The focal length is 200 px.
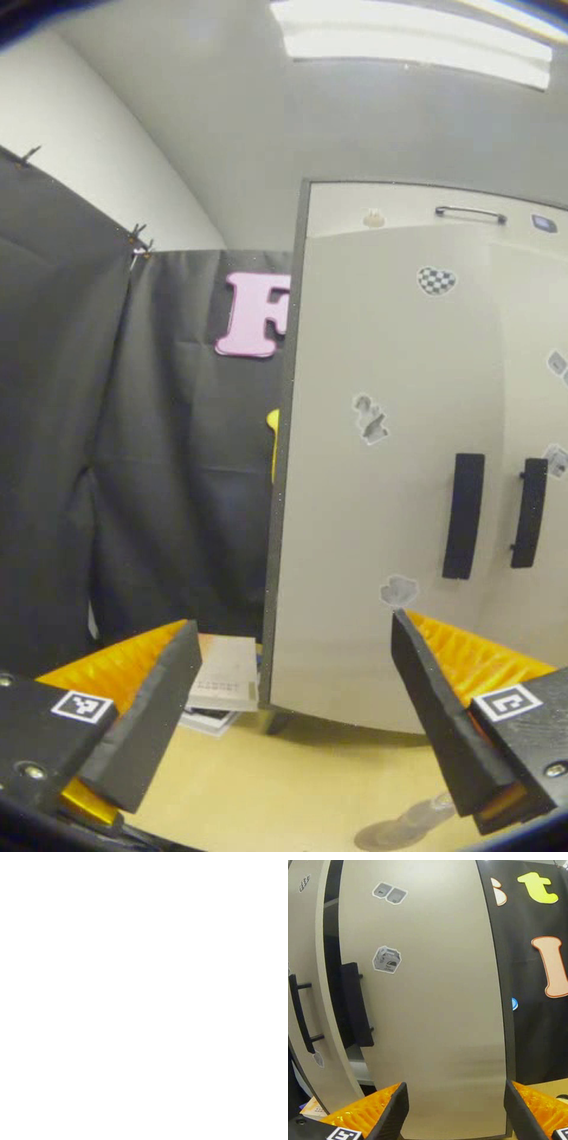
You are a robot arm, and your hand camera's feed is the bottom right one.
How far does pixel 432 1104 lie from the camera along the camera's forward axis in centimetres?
32.7

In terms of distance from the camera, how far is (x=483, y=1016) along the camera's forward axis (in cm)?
29.3

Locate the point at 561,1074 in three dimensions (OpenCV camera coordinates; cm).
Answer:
(63.5, 41.6, 73.2)

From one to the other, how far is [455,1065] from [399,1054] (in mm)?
95

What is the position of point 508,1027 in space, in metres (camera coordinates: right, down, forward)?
(0.129, 0.052, 0.297)

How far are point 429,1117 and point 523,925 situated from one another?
0.901 metres

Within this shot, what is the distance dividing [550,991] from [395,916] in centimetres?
74.9

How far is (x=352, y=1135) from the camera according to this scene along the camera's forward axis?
0.216 feet

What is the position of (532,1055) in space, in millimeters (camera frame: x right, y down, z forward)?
(459, 285, 756)

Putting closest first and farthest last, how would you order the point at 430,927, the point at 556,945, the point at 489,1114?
1. the point at 430,927
2. the point at 489,1114
3. the point at 556,945

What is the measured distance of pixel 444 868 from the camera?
0.255m

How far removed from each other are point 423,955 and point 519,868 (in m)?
1.095

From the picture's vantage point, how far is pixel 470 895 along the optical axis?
10.35 inches

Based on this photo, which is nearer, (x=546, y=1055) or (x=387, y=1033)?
(x=387, y=1033)

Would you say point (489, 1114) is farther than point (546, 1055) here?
No

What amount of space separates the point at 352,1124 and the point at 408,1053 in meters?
0.226

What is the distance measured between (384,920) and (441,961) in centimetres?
11.2

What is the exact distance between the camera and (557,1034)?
0.735 meters

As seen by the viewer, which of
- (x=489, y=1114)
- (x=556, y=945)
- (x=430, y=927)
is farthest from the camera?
(x=556, y=945)

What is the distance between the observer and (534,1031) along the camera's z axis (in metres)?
0.750

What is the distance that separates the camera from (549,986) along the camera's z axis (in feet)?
2.411

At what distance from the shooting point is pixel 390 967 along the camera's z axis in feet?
0.923

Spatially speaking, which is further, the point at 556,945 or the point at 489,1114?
the point at 556,945
